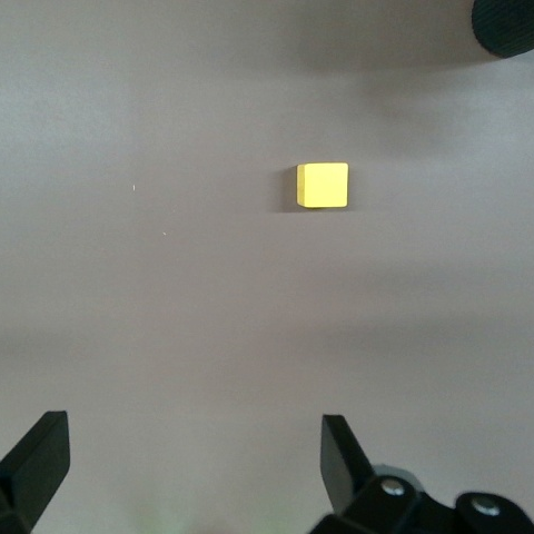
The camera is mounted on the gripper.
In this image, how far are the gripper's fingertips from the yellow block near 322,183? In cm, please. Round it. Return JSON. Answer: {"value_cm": 38}
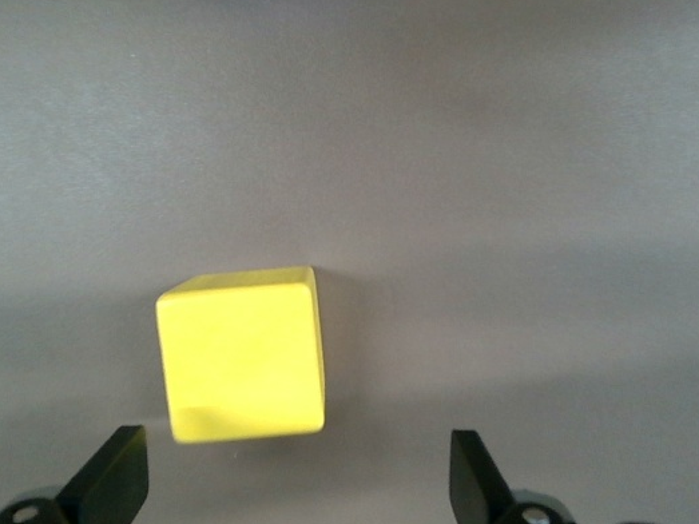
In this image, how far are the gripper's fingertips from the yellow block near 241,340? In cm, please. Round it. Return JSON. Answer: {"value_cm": 4}
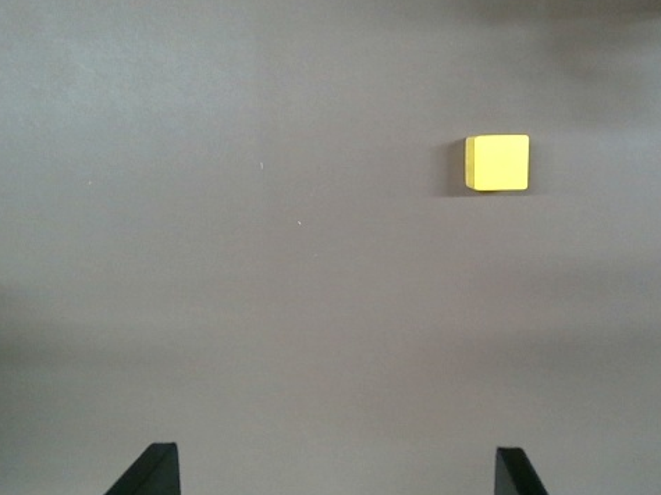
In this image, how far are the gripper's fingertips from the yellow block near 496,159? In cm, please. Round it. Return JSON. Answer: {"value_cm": 38}
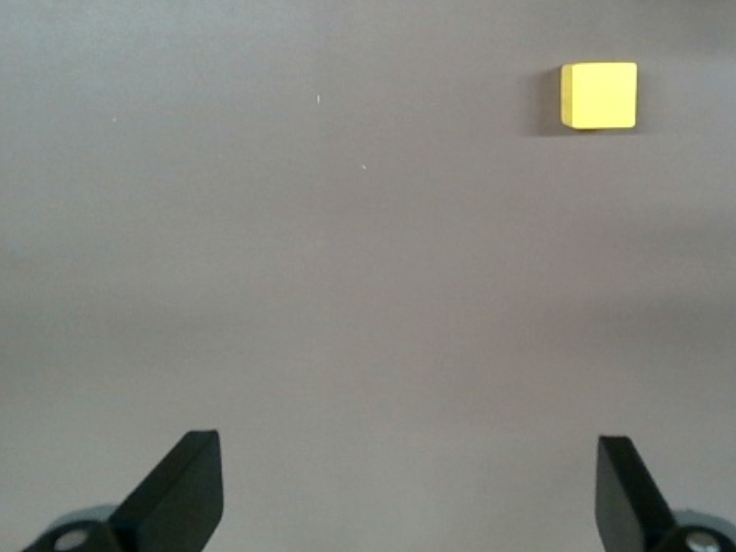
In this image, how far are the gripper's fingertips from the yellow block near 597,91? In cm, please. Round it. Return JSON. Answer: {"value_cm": 38}
